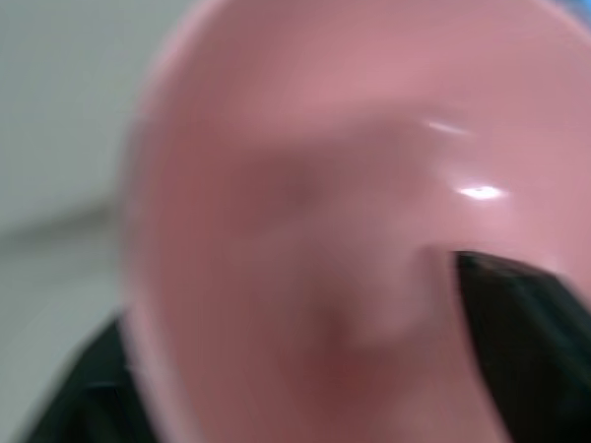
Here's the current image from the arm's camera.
Prompt: Which sits closer to the camera, the spot at x=450, y=126 or the spot at x=99, y=369, in this frame?
Response: the spot at x=99, y=369

Prompt: How distant is the spot at x=450, y=126 from the spot at x=419, y=273? Write numbers in words.
Response: four centimetres

Prompt: Could you estimate how far the spot at x=61, y=380 is from the camera? Write numbers in words.
Response: six centimetres

Prompt: From where this photo was taken, how far away is the spot at x=538, y=330? Write numbers in words.
Response: six centimetres

Prompt: Is the spot at x=419, y=273 more in the foreground than the spot at x=490, y=397? (yes/no)
Response: no

Prompt: Checking: how far is the spot at x=121, y=365 from my camera right now? Write numbers in words.
Response: six centimetres

Prompt: Measure the spot at x=61, y=380 to the spot at x=121, y=365, straight line. Write numbers in words.
Response: one centimetre

